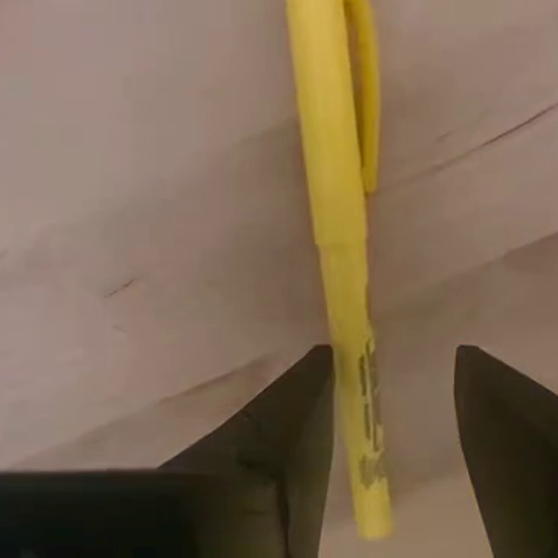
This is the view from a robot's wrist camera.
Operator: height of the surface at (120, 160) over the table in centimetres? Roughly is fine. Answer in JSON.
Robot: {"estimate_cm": 0}
